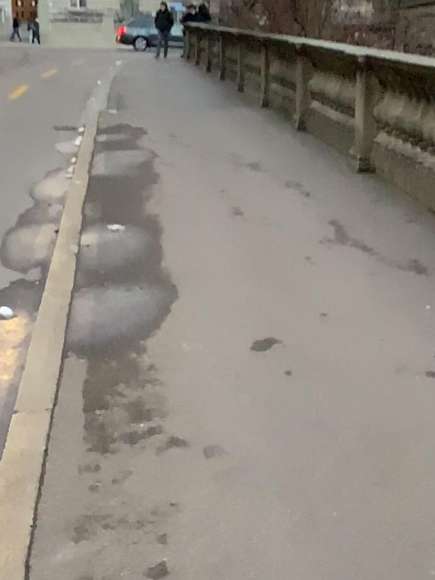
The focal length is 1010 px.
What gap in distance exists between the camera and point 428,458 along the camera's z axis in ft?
11.1

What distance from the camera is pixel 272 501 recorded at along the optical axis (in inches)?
124

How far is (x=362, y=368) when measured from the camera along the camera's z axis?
421cm

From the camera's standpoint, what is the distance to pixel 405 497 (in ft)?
10.3

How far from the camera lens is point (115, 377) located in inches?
166

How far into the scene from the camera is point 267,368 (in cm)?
425

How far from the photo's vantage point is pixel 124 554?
9.44ft
